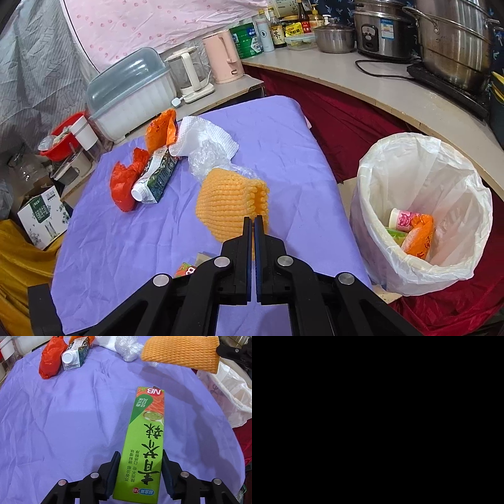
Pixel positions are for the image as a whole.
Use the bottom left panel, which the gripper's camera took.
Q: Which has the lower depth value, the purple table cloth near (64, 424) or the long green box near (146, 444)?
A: long green box
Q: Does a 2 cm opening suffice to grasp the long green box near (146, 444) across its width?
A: no
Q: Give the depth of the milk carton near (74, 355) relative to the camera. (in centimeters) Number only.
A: 18.2
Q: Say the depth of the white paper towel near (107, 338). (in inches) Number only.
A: 10.1
